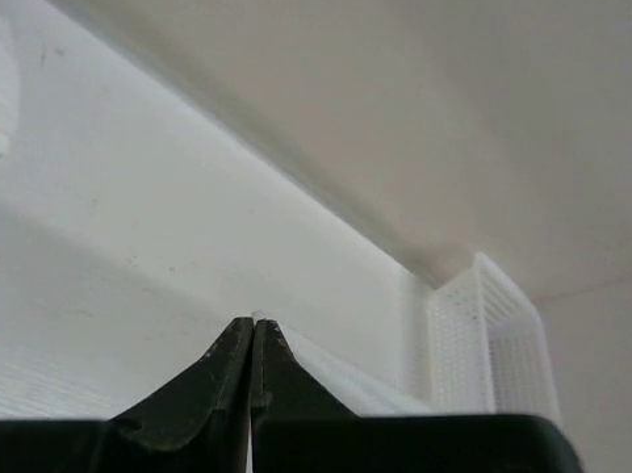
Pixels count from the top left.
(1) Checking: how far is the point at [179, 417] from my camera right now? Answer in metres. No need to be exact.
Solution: 0.07 m
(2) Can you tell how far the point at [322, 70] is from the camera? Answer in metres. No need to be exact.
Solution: 0.56 m
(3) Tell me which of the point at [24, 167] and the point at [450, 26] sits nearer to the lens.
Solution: the point at [24, 167]
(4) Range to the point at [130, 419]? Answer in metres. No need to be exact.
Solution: 0.07 m
